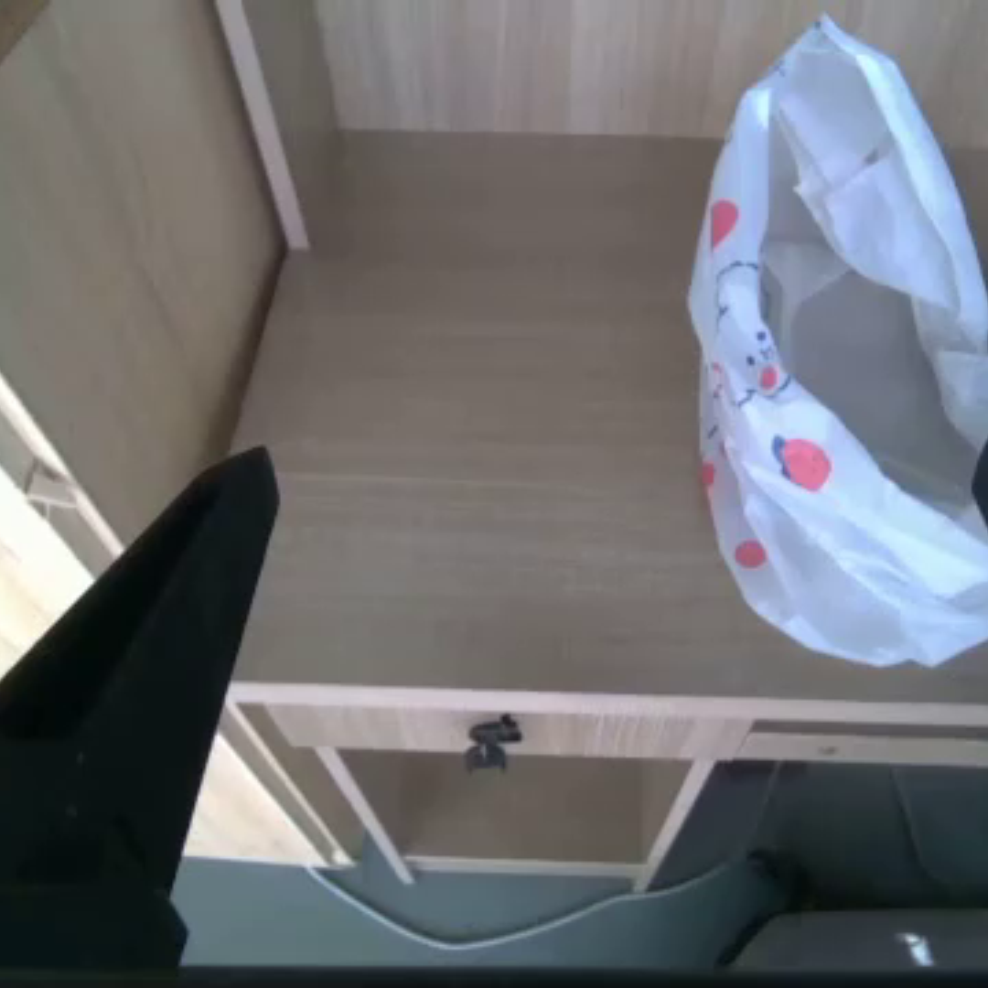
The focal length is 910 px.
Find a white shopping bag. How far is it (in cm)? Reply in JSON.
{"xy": [841, 303], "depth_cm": 61.1}
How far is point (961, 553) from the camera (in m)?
0.408
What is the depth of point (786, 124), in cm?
53.3
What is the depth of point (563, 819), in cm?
100.9
